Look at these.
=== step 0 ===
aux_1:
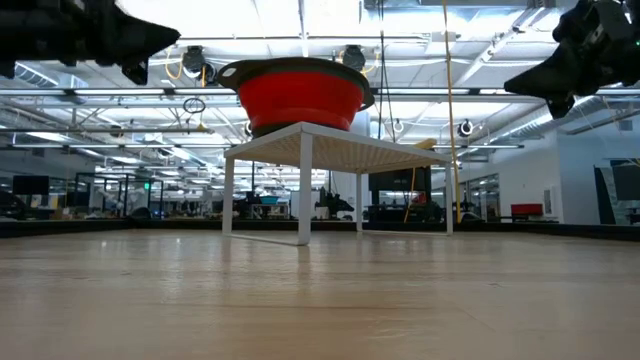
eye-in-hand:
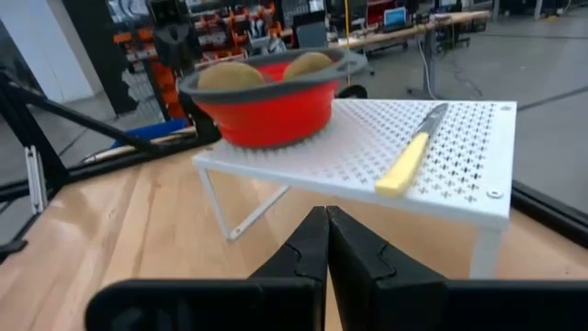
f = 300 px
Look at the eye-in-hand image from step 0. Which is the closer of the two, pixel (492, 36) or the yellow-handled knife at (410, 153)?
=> It looks like the yellow-handled knife at (410, 153) is nearer.
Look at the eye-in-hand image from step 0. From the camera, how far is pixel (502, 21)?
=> Looks like 5.4 m.
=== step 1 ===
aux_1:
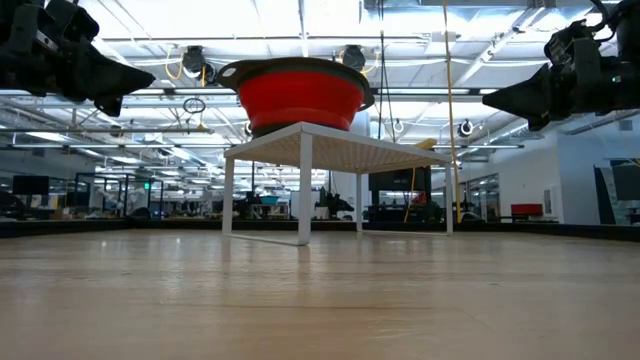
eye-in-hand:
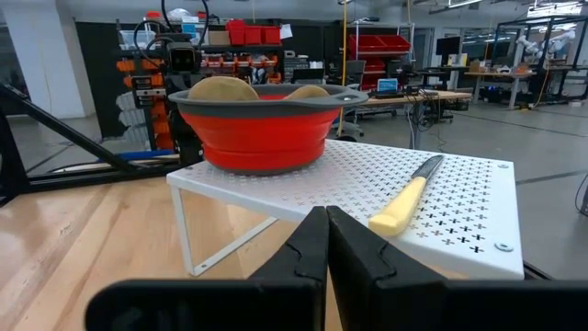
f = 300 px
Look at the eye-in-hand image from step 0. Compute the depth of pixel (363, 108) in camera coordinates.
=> Its depth is about 0.4 m.
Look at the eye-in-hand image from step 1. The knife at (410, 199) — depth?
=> 0.2 m.
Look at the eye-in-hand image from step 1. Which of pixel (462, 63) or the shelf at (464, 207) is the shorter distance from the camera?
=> Closer: the shelf at (464, 207)
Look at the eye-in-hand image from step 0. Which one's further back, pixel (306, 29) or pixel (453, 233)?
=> Pixel (306, 29) is the more distant one.
